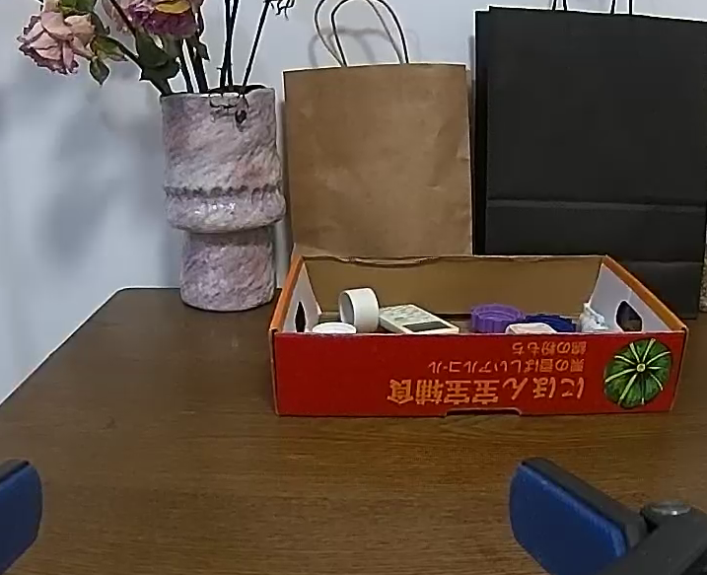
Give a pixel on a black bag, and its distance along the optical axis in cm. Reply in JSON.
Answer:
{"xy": [591, 139], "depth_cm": 74.2}

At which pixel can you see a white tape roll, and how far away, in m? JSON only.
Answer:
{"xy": [359, 305], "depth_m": 0.715}

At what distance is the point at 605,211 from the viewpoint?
0.758 metres

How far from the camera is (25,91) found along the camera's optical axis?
2.828ft

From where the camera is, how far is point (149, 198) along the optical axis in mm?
898

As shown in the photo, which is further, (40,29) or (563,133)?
(563,133)

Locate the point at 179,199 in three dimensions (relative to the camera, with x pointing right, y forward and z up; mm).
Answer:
(-185, 769, 94)

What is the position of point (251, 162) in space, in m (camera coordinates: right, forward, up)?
(-0.106, 0.763, 0.132)

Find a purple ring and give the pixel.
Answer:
(500, 317)

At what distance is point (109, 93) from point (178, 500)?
1.919 ft

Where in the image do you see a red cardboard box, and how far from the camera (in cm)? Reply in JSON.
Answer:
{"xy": [479, 381], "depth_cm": 55.8}

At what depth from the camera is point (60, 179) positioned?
89.6 cm

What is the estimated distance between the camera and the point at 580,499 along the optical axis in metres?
0.113

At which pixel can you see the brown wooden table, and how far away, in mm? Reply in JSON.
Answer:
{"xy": [241, 493], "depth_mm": 471}

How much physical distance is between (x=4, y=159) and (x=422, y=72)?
1.816 ft

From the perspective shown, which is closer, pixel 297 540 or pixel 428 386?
pixel 297 540

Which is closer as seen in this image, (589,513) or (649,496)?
(589,513)

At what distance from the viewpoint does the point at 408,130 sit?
2.605 ft

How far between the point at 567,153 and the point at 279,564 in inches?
20.93

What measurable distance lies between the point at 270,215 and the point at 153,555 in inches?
17.87

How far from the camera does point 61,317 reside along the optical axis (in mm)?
953

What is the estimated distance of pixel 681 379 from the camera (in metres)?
0.625

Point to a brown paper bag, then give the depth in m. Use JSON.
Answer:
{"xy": [377, 157], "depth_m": 0.802}
